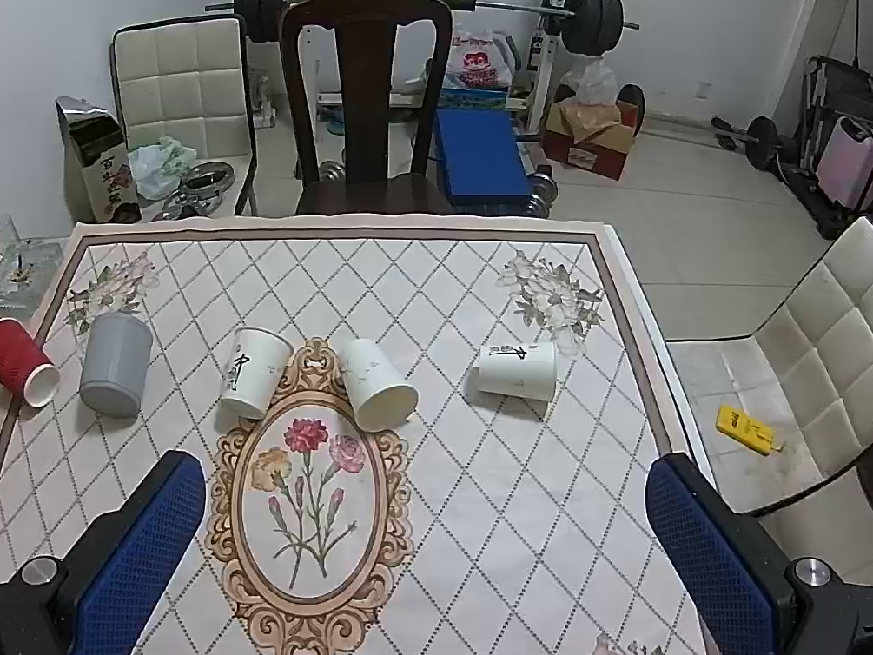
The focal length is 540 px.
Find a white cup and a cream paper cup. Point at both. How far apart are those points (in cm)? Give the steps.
White cup: at (382, 397), depth ~ 54.5 cm
Cream paper cup: at (507, 370), depth ~ 58.7 cm
Offset in the image plane ~ 13.7 cm
Depth offset = 58.7 - 54.5 = 4.2 cm
Distance = sqrt(offset in the image plane**2 + depth offset**2) = sqrt(13.7**2 + 4.2**2) = 14.3 cm
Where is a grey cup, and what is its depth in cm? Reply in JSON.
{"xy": [122, 342], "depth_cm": 54.9}
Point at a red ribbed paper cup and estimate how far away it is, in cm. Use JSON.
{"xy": [10, 354], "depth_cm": 51.9}
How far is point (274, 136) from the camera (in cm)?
227.6
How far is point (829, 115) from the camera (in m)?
2.113
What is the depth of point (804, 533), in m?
1.132
